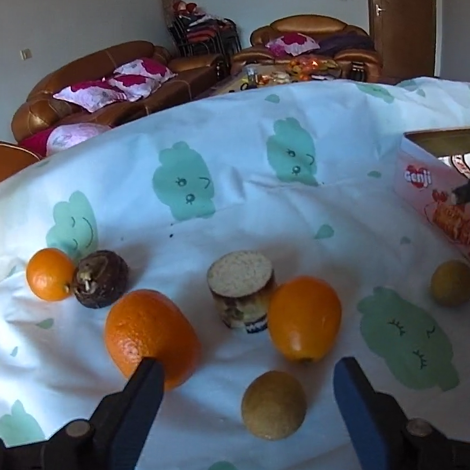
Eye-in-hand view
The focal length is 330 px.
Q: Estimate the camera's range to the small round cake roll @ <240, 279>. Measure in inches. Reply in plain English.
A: From where the picture was taken, the small round cake roll @ <240, 279> is about 6.1in away.
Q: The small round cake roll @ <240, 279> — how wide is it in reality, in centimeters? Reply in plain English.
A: The true width of the small round cake roll @ <240, 279> is 2.9cm.
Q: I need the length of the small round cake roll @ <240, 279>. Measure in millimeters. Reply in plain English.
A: At full length, the small round cake roll @ <240, 279> measures close to 42mm.
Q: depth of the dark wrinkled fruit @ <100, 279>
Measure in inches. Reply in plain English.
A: Along the camera's viewing axis, the dark wrinkled fruit @ <100, 279> is 7.2in out.
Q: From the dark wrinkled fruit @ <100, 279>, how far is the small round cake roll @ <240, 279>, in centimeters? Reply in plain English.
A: The vector from the dark wrinkled fruit @ <100, 279> to the small round cake roll @ <240, 279> has a length of 8.8cm.
